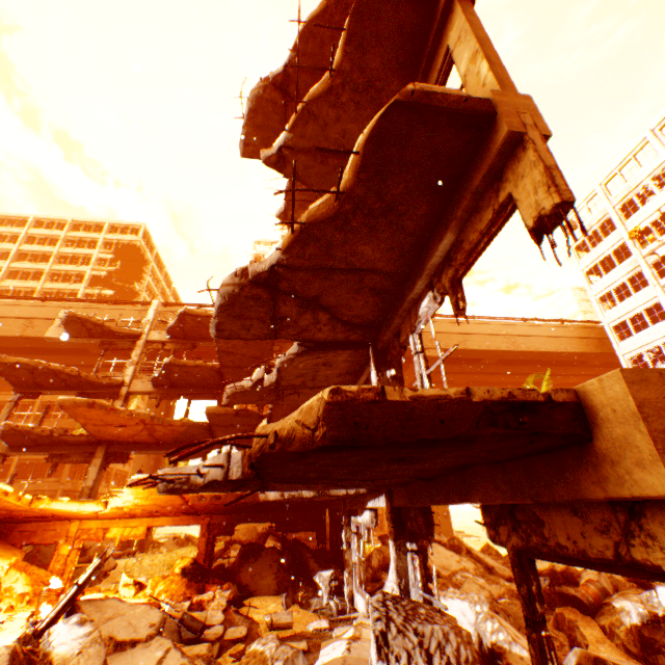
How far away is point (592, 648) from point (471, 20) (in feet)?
43.6

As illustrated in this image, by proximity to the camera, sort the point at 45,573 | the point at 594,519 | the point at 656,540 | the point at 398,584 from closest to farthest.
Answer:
1. the point at 656,540
2. the point at 594,519
3. the point at 398,584
4. the point at 45,573

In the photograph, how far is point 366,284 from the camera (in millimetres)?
5617

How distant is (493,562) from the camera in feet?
40.0

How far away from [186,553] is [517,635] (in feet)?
65.7

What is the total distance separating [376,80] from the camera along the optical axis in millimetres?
5477

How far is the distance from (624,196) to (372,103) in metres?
34.0

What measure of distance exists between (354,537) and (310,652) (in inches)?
138

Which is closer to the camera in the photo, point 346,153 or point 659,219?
point 346,153

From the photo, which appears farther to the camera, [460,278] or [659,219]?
[659,219]

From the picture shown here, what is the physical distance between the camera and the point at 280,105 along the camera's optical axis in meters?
8.64

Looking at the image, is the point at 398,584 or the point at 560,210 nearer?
the point at 560,210

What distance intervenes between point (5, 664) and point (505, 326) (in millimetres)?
34507

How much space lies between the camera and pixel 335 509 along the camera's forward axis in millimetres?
12977

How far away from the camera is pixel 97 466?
1446cm

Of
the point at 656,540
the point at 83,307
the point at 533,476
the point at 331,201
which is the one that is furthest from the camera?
the point at 83,307

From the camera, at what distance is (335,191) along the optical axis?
13.3 ft

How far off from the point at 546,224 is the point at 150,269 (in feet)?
193

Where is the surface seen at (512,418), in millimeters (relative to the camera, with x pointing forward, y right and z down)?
(2127, 1153, 548)

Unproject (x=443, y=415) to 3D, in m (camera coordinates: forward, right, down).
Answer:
(2.04, 0.68, 0.51)

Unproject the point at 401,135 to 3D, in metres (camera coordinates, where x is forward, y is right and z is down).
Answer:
(3.34, 0.69, -1.98)

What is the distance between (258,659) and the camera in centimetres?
477

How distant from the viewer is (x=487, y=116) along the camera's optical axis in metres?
3.22
